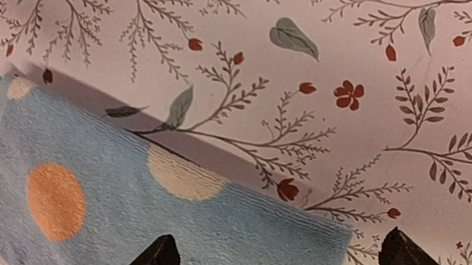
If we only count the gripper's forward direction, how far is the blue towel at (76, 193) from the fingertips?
4.2 cm
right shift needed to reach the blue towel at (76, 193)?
No
